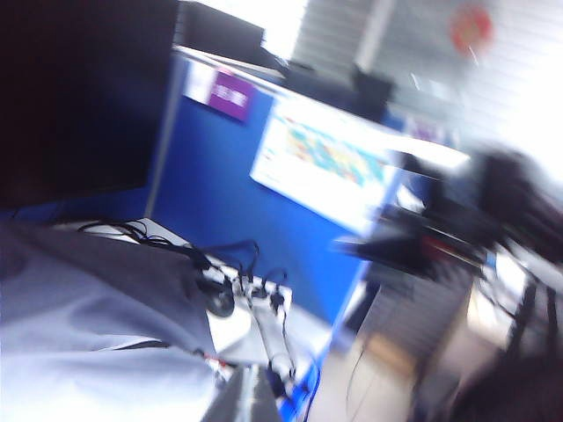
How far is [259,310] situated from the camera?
2.880 ft

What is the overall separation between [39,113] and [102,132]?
4.33 inches

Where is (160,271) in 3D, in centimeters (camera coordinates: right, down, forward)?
(-18.0, 8.3, 56.0)

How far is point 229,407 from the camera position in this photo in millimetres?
80

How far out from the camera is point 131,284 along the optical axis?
512 mm

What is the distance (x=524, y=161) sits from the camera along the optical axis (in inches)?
16.09

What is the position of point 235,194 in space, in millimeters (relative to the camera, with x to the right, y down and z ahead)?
(-135, -43, 999)

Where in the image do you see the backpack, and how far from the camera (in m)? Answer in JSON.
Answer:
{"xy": [88, 351], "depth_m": 0.409}

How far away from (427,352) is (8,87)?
2.171m

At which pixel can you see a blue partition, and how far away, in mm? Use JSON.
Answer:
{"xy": [220, 193], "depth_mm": 1018}

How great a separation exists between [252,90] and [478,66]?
4.256 feet

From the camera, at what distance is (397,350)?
87.32 inches

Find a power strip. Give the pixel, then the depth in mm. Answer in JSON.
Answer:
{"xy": [273, 294], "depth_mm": 931}

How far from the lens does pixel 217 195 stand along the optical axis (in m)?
1.023

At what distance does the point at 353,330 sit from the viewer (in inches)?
90.64

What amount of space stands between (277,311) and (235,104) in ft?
1.605

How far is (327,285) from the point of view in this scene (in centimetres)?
92.3

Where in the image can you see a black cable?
(166, 242)

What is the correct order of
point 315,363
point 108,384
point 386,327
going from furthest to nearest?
point 386,327 → point 315,363 → point 108,384

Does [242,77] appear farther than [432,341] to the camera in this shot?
No

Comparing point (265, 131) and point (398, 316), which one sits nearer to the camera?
point (265, 131)
